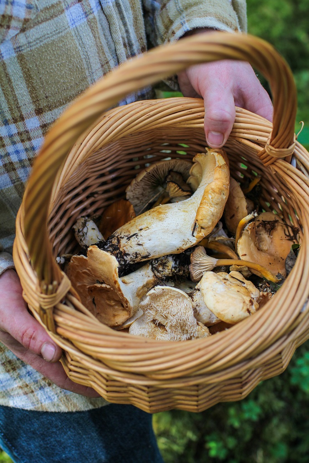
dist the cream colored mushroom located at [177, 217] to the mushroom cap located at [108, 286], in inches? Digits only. 3.5
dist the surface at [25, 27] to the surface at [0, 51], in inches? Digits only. 1.2
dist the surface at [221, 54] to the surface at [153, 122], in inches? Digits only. 6.0
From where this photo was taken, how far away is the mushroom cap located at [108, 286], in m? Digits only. 0.424
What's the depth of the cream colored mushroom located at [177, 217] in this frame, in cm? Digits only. 44.8
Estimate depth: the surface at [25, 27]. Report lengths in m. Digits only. 0.424
